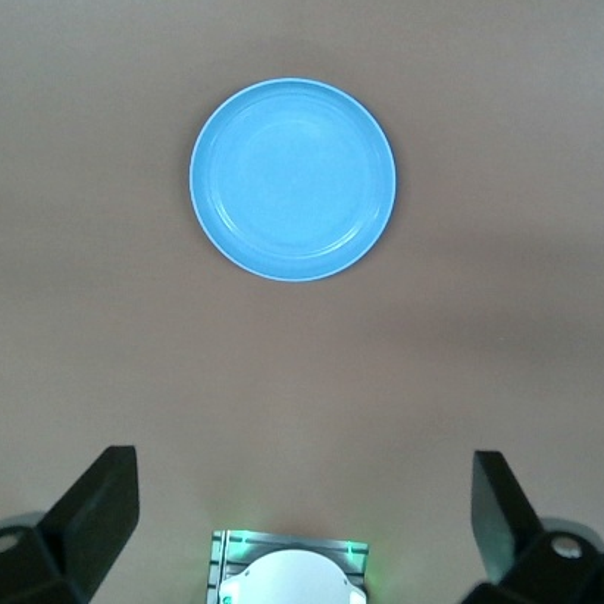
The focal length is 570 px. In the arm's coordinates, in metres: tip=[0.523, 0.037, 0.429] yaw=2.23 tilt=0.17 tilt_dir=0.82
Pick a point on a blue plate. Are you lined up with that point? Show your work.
Blue plate: pixel (293, 171)
Spot straight below the gripper: (320, 195)
Gap right in the image ≈ -0.027 m
Gap up in the image ≈ 0.026 m
Image right, in the arm's axes = (cos(yaw), sin(yaw)) = (cos(2.23), sin(2.23)) = (-0.612, 0.790)
Image up, in the arm's axes = (-sin(yaw), cos(yaw)) = (-0.790, -0.612)
Move = gap right * image right + gap up * image up = -0.027 * (-0.612, 0.790) + 0.026 * (-0.790, -0.612) = (-0.004, -0.037) m
New position = tip + move = (0.523, 0.037) + (-0.004, -0.037) = (0.519, 0.000) m
Length of the move = sqrt((-0.004)^2 + (-0.037)^2) = 0.037 m
Lined up (within 0.02 m)? 0.037 >= 0.02, so no
